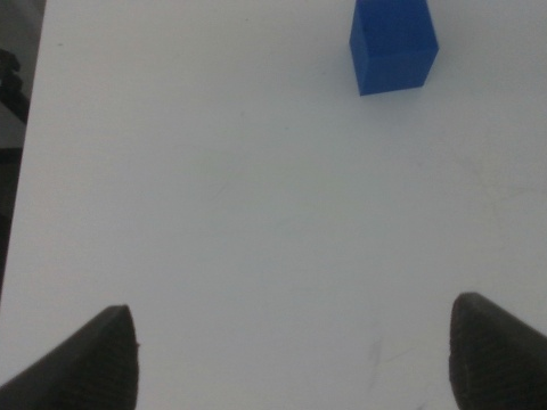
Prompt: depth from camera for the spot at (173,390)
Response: 349 mm

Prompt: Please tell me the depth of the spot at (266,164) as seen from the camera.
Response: 393 mm

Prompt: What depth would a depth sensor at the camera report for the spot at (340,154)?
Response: 393 mm

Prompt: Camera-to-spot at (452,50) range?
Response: 415 mm

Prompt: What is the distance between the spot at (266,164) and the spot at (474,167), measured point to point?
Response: 156 mm

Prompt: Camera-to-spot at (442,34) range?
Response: 420 mm

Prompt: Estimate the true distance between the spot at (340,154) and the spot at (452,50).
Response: 129 mm

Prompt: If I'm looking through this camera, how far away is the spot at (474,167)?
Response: 383 mm

